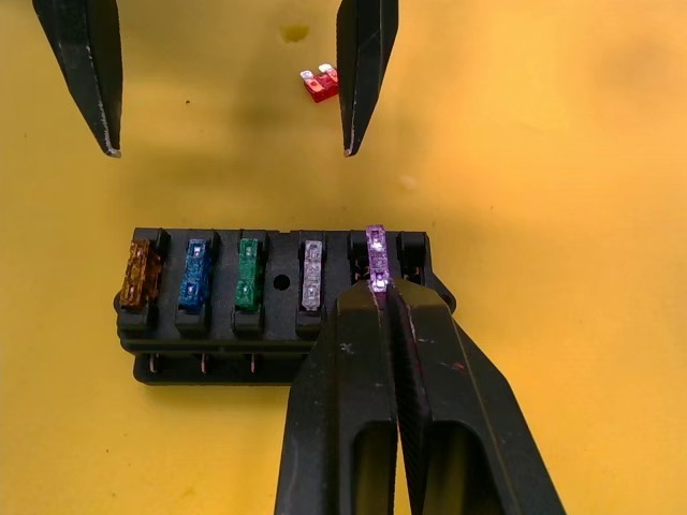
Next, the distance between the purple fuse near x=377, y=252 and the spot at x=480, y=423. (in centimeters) Straight line: 5.8 centimetres.
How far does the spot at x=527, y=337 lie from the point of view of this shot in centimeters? 14.2 centimetres, roughly.
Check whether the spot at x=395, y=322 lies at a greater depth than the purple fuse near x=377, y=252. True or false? False.
